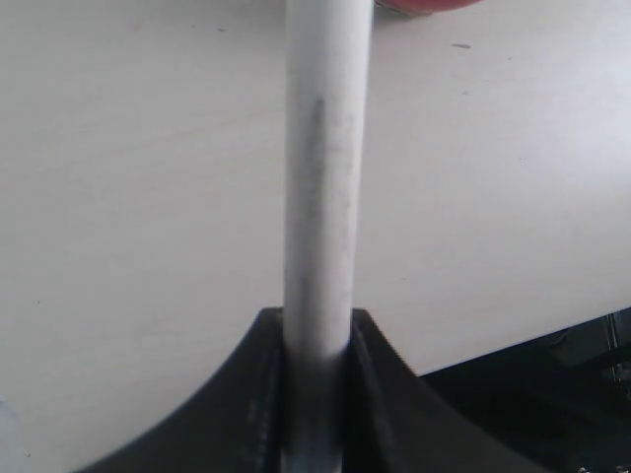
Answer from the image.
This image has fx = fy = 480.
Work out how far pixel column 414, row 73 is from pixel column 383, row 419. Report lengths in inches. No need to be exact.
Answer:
12 in.
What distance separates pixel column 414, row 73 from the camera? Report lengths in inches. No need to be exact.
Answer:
13 in.
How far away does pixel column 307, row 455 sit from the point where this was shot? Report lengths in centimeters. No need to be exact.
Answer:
9 cm.
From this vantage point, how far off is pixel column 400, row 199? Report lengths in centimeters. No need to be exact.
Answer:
33 cm.
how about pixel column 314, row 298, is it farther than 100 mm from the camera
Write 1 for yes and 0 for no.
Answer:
0
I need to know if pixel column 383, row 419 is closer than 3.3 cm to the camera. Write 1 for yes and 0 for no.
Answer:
0
